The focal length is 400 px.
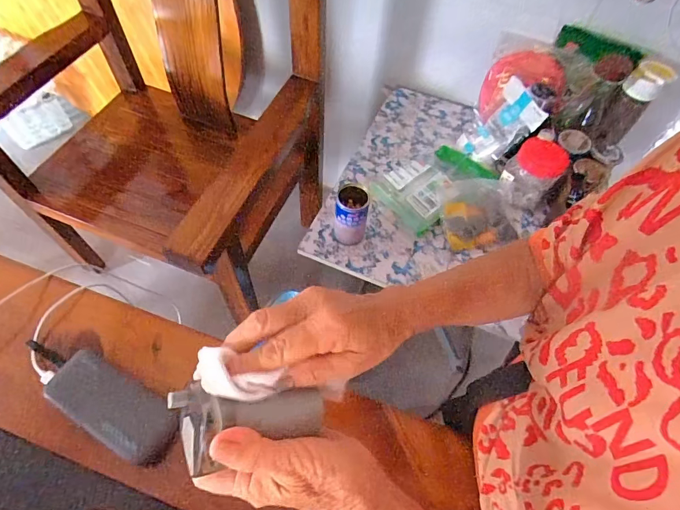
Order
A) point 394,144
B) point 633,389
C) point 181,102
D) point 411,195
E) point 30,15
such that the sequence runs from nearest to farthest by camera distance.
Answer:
1. point 633,389
2. point 411,195
3. point 394,144
4. point 181,102
5. point 30,15

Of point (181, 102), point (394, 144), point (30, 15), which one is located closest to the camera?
point (394, 144)

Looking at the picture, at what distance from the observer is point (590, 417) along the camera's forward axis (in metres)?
0.260

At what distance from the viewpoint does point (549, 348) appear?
315 mm

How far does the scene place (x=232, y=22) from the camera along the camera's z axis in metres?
1.043

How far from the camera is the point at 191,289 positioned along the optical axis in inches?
55.13

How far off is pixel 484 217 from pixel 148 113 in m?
0.977

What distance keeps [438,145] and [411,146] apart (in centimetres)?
6.9

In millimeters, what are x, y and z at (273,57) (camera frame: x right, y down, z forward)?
(-202, -598, 1207)

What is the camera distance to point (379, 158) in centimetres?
97.0

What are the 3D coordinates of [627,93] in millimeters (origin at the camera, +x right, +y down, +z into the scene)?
(604, -339, 837)

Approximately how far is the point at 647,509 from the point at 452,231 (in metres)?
0.646

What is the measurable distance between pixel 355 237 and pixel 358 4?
547 millimetres

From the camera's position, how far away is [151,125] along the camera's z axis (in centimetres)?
110.0

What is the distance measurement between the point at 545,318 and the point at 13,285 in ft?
2.196

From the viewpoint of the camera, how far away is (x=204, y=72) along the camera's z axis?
105.2 cm

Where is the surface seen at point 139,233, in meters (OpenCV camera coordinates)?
(-0.483, -0.051, 0.958)

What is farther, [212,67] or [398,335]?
[212,67]

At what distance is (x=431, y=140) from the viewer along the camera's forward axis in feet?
3.317

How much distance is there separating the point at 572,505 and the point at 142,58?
1495mm

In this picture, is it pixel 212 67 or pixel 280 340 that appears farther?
pixel 212 67

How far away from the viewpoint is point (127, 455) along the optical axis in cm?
43.6

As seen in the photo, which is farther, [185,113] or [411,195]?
[185,113]
